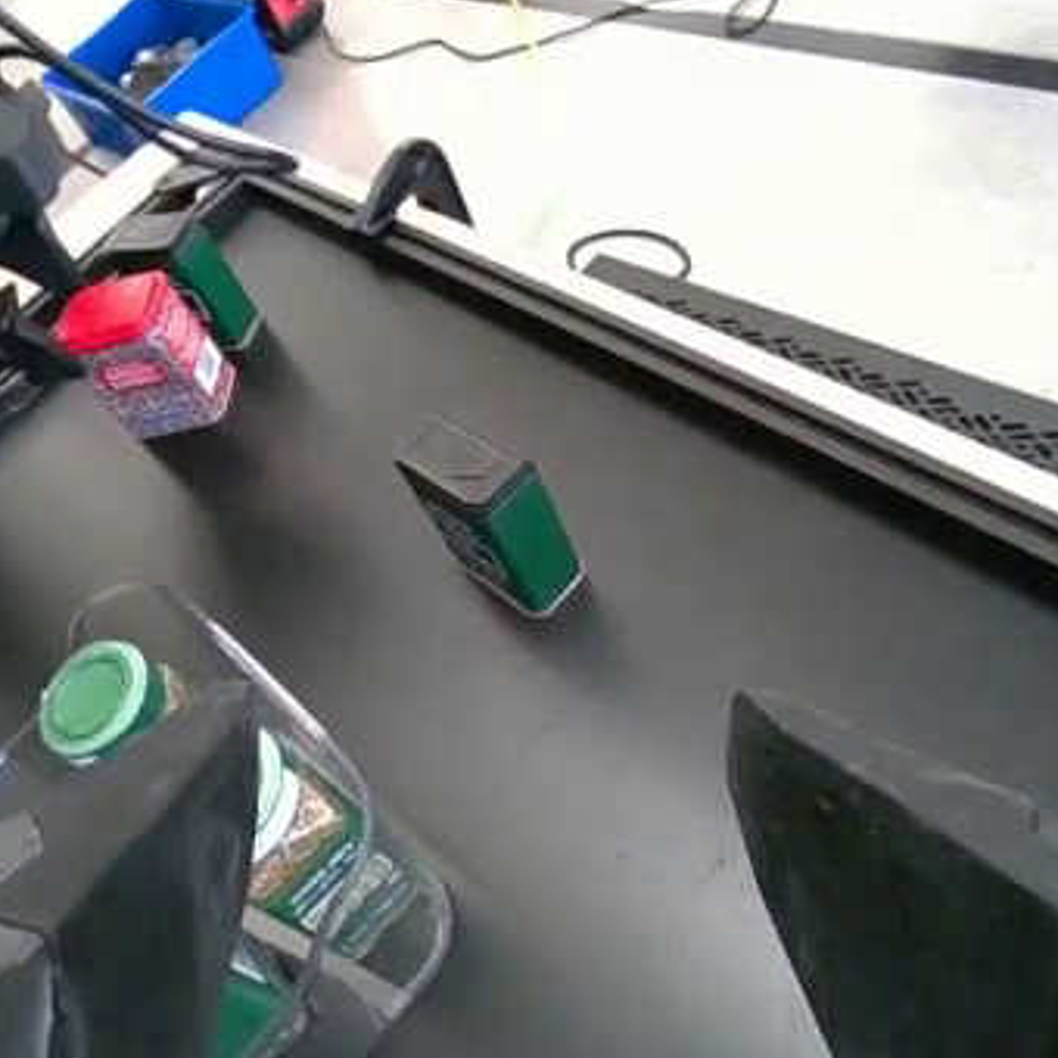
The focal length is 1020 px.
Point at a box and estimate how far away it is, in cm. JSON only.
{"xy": [144, 343], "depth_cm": 52.6}
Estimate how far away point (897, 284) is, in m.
1.431
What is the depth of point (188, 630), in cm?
37.9
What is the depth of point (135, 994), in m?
0.075
